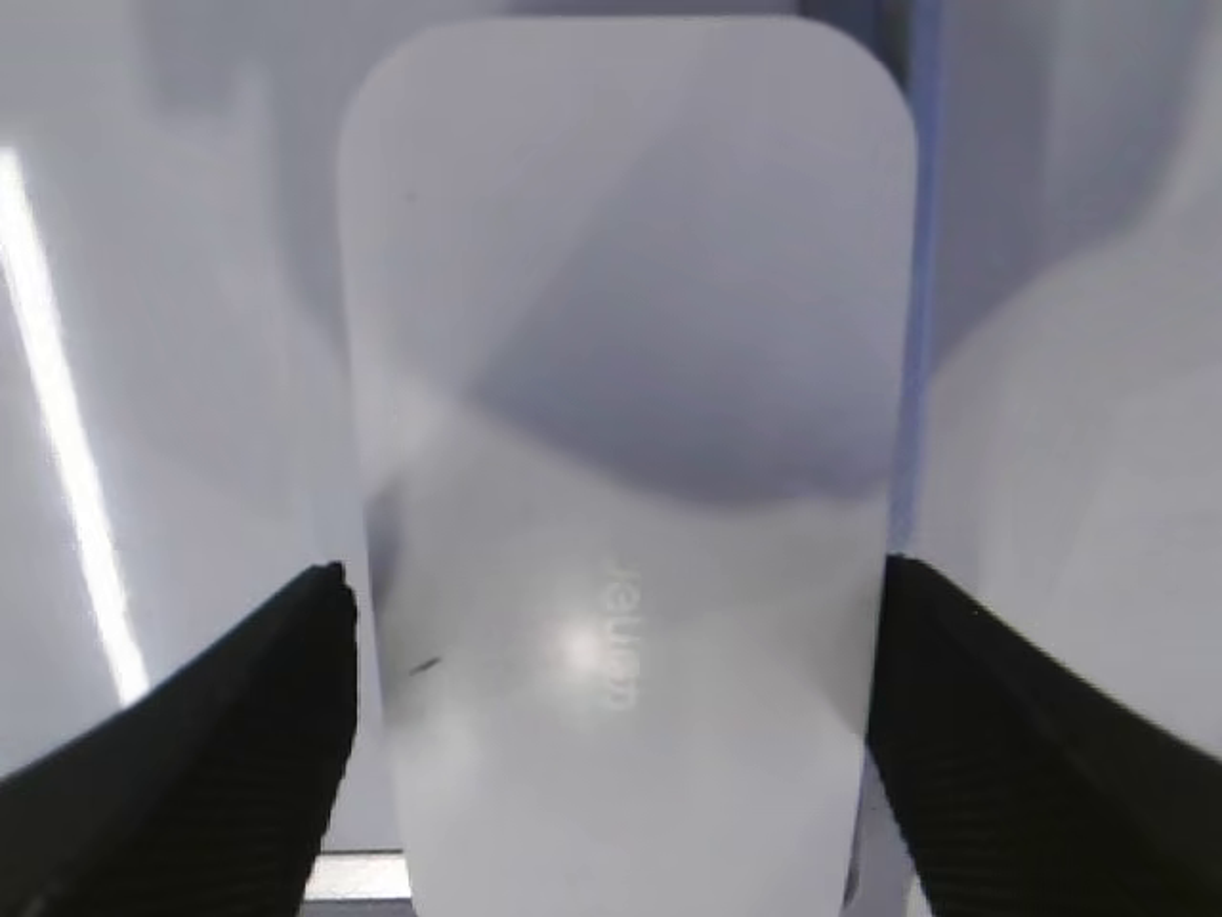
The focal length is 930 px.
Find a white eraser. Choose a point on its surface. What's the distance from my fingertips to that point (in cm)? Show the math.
Where the fingertips would meet: at (606, 619), depth ≈ 12.1 cm
White eraser: at (623, 419), depth ≈ 10.4 cm
Ahead = object depth − fingertip depth = 10.4 − 12.1 = -1.7 cm
Right of the fingertips ≈ 0.2 cm
Down from the fingertips ≈ -2.6 cm
Straight-line distance = √(ahead² + right² + down²) = √((-1.7)² + 0.2² + (-2.6)²) = 3.1 cm
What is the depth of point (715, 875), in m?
0.129
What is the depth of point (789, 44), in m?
0.094
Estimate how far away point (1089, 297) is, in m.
0.141
